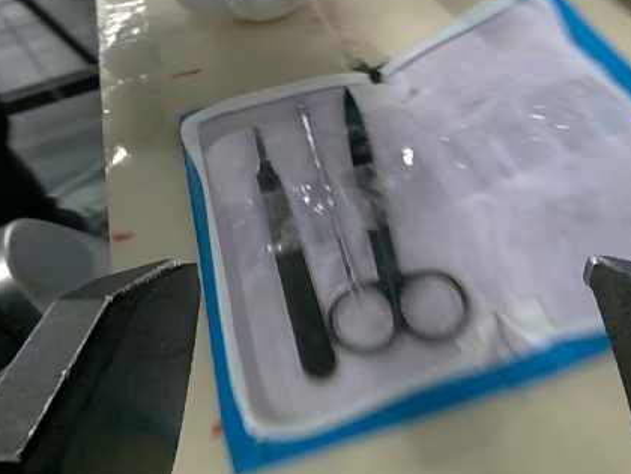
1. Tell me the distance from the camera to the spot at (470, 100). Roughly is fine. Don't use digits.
two hundred forty-five millimetres
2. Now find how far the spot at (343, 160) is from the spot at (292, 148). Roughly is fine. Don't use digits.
twenty-four millimetres
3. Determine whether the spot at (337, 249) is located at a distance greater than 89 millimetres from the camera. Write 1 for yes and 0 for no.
1
